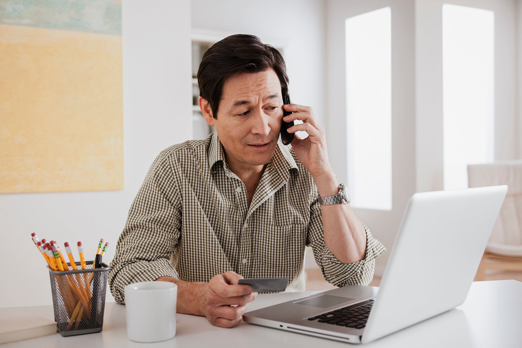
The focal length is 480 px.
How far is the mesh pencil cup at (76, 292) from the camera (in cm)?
84.0
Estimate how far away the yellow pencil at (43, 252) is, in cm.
86.3
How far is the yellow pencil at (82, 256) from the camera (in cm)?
88.2
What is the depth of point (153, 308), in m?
0.792
